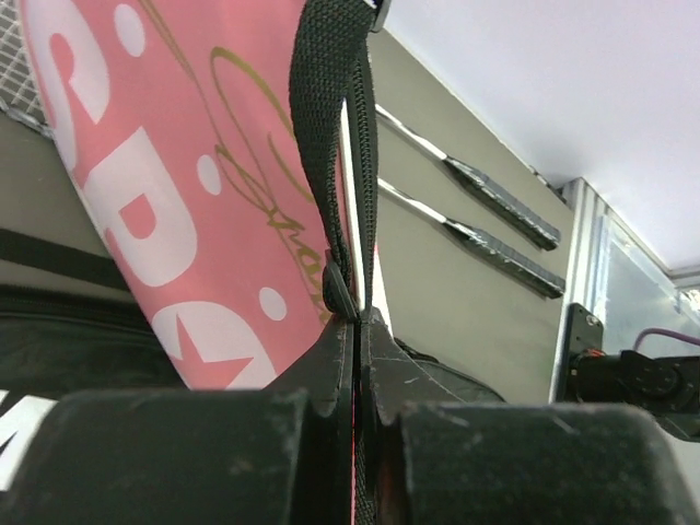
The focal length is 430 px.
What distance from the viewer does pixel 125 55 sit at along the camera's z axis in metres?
0.217

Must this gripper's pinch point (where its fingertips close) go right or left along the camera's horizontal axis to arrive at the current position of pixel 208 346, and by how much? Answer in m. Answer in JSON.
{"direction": "left", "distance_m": 0.084}

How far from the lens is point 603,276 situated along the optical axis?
2.072ft

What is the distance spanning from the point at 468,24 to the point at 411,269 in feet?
1.066

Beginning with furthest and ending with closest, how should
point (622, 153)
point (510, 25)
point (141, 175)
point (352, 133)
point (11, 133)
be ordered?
point (622, 153)
point (510, 25)
point (11, 133)
point (141, 175)
point (352, 133)

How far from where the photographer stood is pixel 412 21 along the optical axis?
21.13 inches

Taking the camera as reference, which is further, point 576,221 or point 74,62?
point 576,221

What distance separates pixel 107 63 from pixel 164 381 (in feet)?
0.634

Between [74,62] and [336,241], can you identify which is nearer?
[336,241]

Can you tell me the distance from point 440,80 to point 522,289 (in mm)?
297

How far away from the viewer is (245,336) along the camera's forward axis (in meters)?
0.223

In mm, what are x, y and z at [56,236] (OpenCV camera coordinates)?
(-190, -17, 268)

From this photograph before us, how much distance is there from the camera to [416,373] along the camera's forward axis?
3.54 inches

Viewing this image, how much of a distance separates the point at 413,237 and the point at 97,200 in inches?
11.17

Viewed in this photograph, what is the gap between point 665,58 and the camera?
0.476 meters

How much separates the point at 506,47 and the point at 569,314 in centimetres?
35.1

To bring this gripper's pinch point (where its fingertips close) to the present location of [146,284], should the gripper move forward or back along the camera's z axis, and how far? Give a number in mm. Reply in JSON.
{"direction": "forward", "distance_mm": 105}

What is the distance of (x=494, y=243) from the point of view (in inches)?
19.08

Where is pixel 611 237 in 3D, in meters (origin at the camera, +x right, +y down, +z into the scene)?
(0.407, -0.040, 0.674)

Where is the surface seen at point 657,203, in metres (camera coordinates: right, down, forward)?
(0.470, -0.092, 0.658)

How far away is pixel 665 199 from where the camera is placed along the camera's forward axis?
0.644 m

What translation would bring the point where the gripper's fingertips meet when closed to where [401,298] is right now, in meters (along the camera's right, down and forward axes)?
(0.044, 0.014, 0.264)

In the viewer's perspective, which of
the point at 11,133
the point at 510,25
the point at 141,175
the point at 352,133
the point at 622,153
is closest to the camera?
the point at 352,133

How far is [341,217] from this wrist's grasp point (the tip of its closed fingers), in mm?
43

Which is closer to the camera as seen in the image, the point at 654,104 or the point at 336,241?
the point at 336,241

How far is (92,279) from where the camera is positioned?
0.275m

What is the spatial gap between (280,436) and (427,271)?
0.415m
